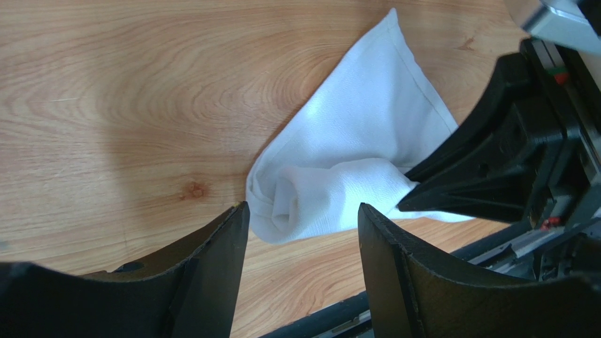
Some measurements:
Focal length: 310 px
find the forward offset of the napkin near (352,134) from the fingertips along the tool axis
85 mm.
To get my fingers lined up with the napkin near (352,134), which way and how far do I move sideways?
35 mm right.
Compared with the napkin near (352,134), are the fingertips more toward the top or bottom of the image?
Bottom.
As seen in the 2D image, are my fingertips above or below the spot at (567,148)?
Below.
